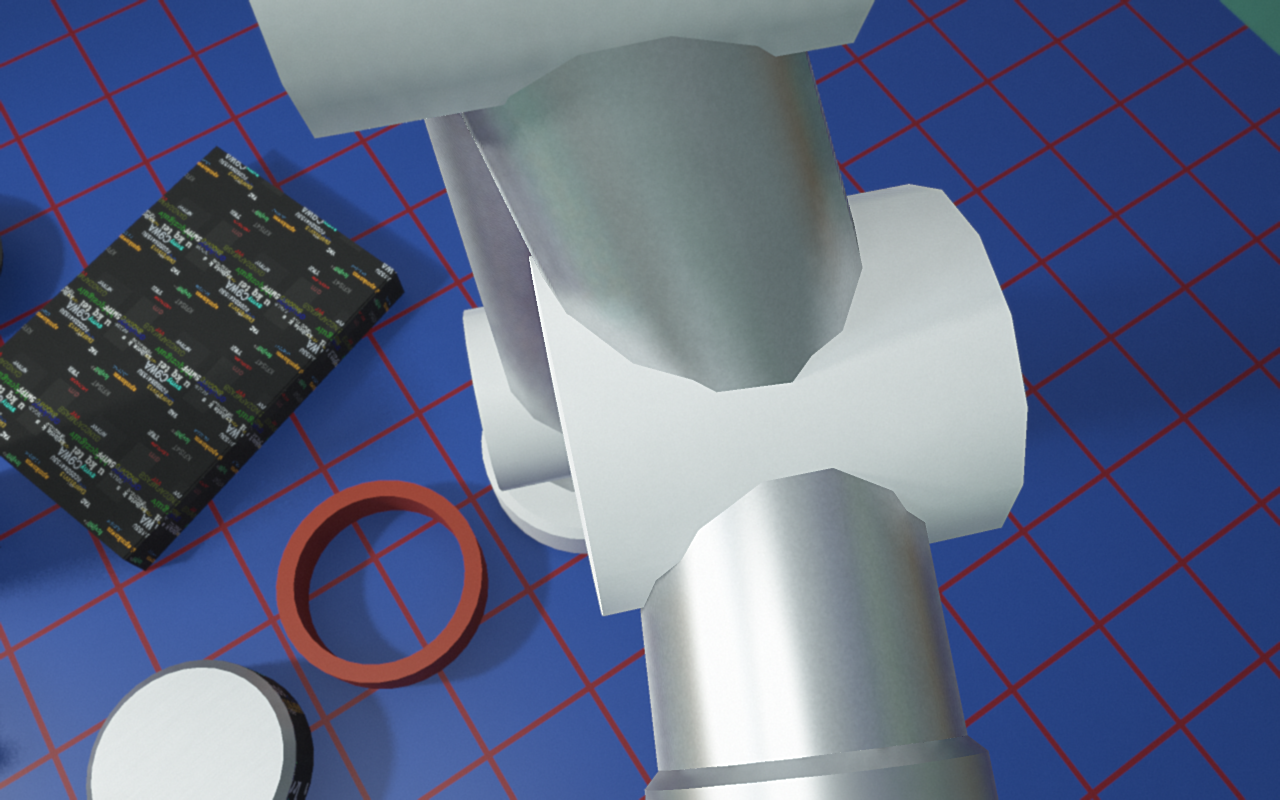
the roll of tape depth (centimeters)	48.8
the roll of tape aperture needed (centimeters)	9.0
